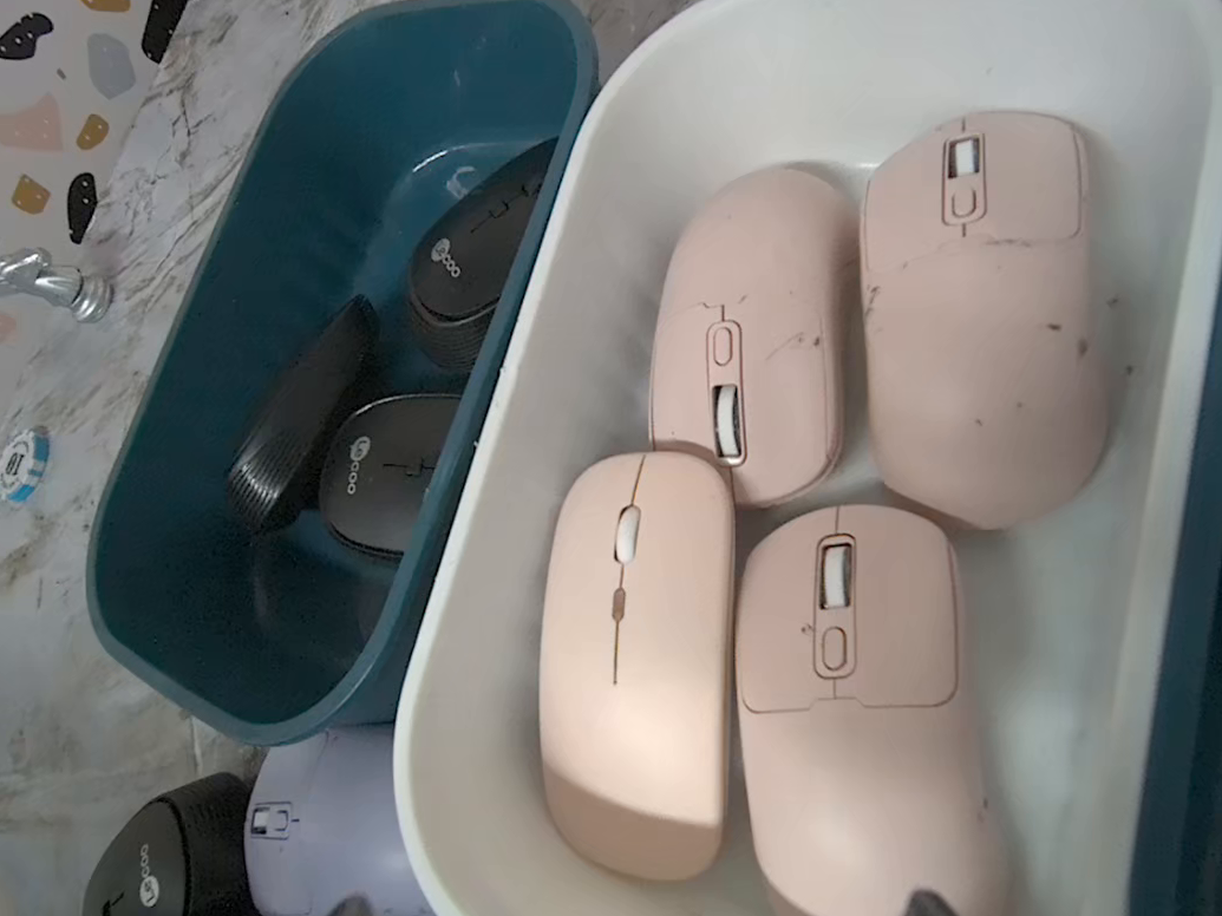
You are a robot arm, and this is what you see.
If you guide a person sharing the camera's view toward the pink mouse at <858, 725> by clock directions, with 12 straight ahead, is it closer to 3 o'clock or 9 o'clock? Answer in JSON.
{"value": "3 o'clock"}
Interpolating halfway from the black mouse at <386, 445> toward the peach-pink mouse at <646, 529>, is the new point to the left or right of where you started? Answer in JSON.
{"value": "right"}
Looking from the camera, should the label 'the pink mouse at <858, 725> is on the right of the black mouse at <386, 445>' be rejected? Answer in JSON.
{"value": "no"}
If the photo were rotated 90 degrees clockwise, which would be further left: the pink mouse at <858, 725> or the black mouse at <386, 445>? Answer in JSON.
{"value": "the pink mouse"}
